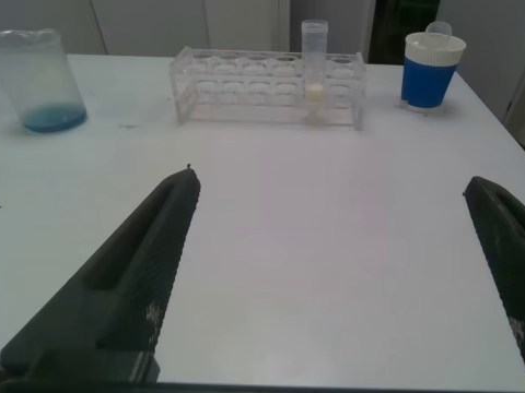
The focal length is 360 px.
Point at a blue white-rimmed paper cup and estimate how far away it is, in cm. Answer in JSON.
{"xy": [434, 49], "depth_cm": 44.3}
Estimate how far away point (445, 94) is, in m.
0.545
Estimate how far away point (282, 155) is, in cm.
40.8
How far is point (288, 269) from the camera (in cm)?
28.4
